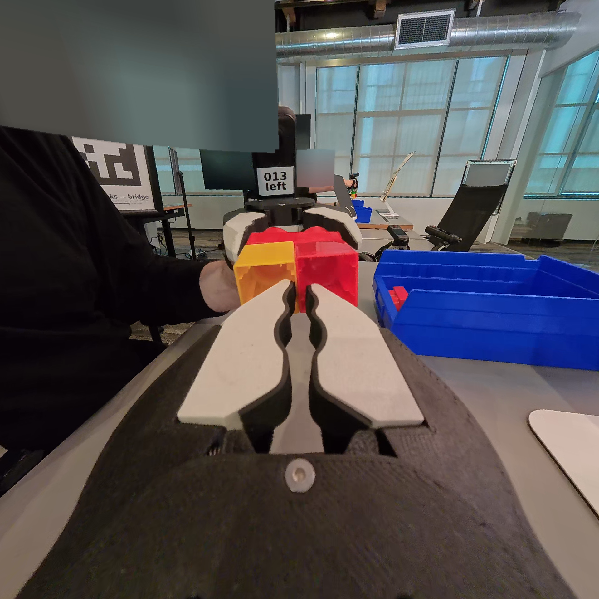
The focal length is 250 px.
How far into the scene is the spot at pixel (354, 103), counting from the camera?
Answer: Around 432.4cm.
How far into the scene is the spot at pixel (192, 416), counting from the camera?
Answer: Around 6.5cm.
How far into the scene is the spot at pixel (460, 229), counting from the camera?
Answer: Around 122.5cm.
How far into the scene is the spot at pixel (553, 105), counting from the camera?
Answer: Around 369.4cm.
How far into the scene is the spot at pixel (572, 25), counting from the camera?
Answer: Around 306.0cm.
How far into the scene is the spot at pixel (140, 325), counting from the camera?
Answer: Around 172.8cm.
